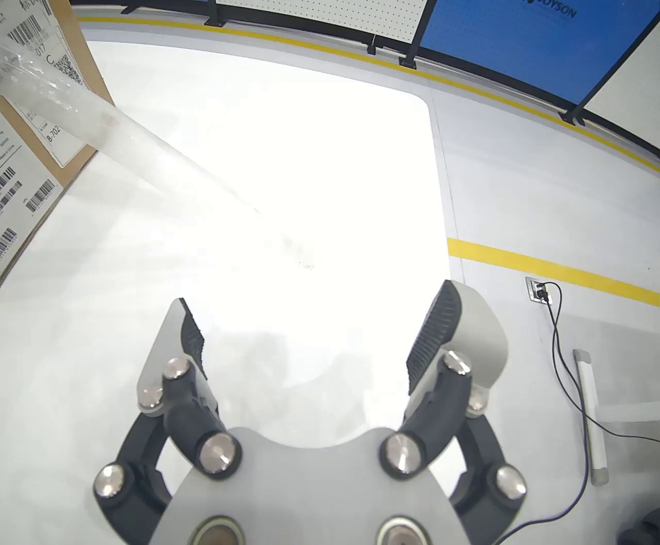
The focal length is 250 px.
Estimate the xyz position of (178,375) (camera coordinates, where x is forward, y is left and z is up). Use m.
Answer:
(0.077, 0.044, -0.031)

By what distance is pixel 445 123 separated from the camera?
147.2 cm

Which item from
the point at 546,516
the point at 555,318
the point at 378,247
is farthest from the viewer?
the point at 555,318

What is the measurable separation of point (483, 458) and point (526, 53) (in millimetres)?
2693

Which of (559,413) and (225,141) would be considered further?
(559,413)

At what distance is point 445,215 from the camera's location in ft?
3.60

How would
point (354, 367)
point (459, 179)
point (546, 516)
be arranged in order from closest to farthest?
point (354, 367) → point (546, 516) → point (459, 179)

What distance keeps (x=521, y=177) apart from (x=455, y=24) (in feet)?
4.07

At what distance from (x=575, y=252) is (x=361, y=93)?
4.833 feet

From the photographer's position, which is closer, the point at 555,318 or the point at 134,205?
the point at 134,205

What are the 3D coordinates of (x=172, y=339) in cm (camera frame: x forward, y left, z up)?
(9.3, 5.6, -2.3)

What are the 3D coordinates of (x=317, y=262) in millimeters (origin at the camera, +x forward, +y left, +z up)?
(229, 4, 11)

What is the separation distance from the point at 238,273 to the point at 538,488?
3.513ft

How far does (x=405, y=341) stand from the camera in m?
0.21

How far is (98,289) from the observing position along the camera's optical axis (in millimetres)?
197

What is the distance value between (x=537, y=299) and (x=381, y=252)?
3.687 ft

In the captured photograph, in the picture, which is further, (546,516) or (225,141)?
(546,516)

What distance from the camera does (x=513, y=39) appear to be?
1.52m

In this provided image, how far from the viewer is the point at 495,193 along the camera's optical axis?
123.6 centimetres

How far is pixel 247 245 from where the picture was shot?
229mm

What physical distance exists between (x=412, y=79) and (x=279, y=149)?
2049mm

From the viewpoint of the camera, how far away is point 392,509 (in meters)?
0.05

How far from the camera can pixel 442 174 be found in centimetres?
123.2
